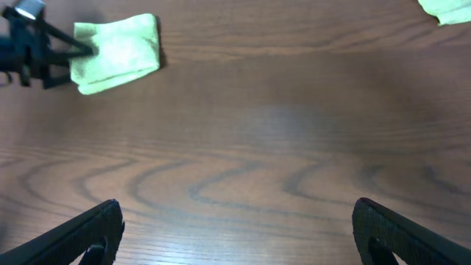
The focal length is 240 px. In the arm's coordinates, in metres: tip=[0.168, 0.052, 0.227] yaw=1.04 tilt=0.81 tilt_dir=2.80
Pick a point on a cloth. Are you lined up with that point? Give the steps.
Cloth: at (123, 40)
Spot straight below the gripper: (267, 222)
Offset right in the image ~ -0.235 m
Offset up in the image ~ 0.293 m
Image right, in the arm's axes = (cos(yaw), sin(yaw)) = (cos(1.04), sin(1.04)) = (0.506, 0.862)
Image up, in the arm's axes = (-sin(yaw), cos(yaw)) = (-0.862, 0.506)
Move = offset right * image right + offset up * image up = -0.235 * (0.506, 0.862) + 0.293 * (-0.862, 0.506) = (-0.371, -0.054) m
Target = tip + move = (0.168, 0.052) + (-0.371, -0.054) = (-0.203, -0.002) m
Distance to move = sqrt((-0.371)**2 + (-0.054)**2) = 0.375 m
Lined up (within 0.02 m)? 0.375 >= 0.02, so no
